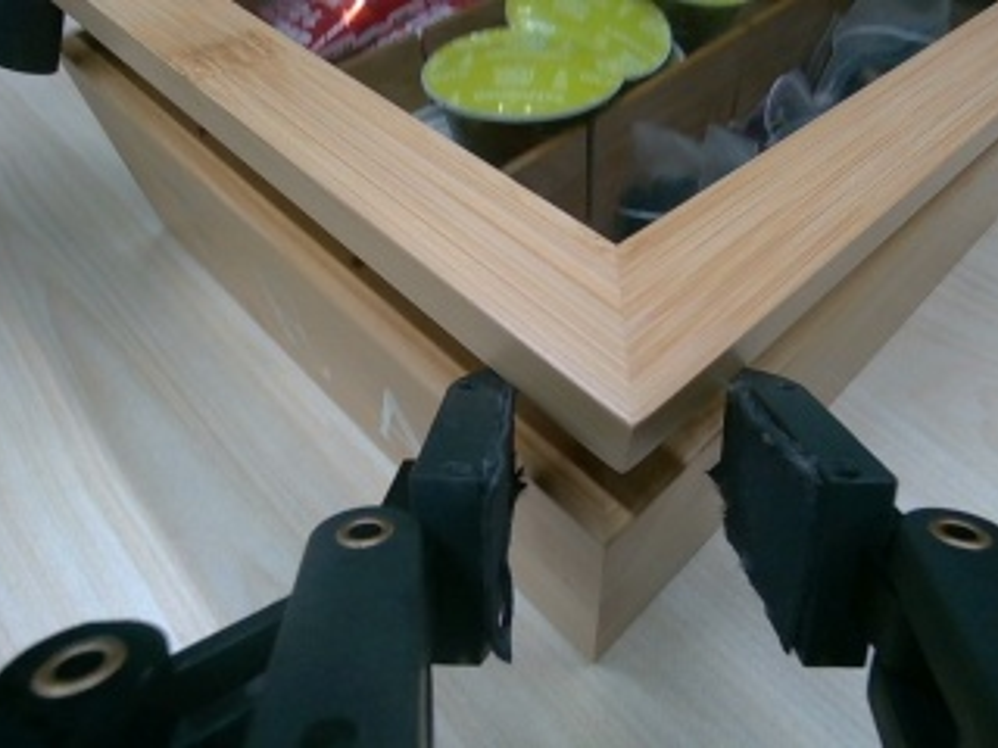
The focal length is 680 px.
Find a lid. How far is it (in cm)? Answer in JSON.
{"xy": [503, 76], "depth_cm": 17.3}
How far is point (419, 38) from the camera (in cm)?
20.2
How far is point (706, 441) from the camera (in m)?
0.096
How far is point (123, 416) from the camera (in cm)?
20.9
